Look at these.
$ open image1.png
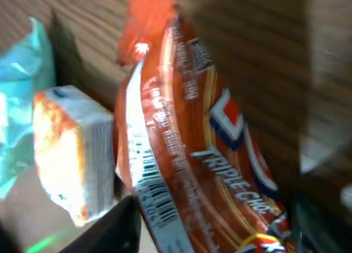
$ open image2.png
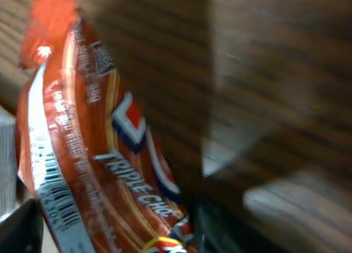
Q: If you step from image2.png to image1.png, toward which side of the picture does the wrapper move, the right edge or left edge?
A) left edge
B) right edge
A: B
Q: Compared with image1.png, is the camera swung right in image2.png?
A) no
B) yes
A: B
